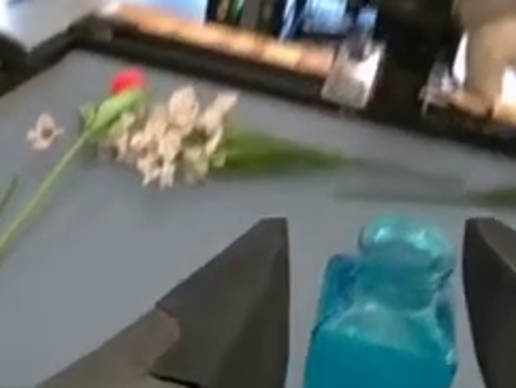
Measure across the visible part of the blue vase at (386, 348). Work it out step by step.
True size ≈ 6.6 cm
Edges: (311, 332), (457, 363)
Size in pixels = √((457 - 311)² + (363 - 332)²) = 149 px
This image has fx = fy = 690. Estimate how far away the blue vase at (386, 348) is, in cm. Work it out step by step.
Depth = focal length · true size / size in pixels = 690 · 6.6 / 149 = 30.6 cm
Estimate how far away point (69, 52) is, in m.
0.76
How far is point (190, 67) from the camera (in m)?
0.77
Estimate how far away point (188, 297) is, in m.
0.08
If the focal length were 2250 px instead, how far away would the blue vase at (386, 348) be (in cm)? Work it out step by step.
Depth = focal length · true size / size in pixels = 2250 · 6.6 / 149 = 99.7 cm
